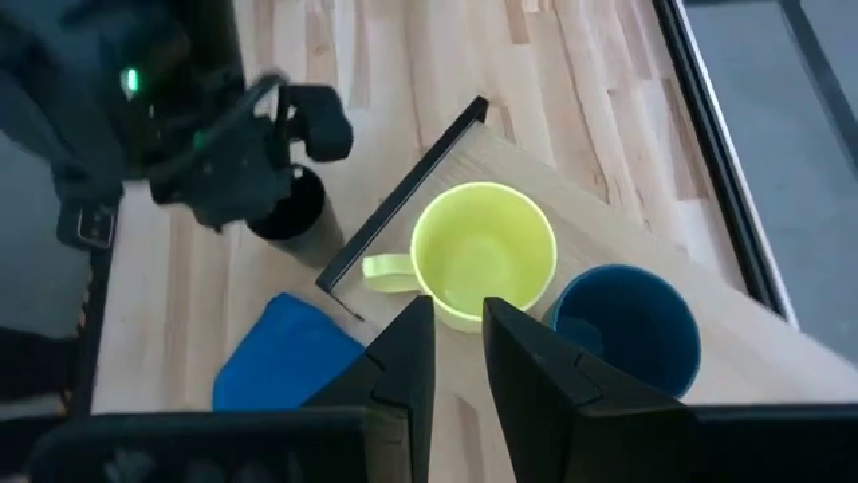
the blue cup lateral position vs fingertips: 4.6 inches right
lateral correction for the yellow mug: right
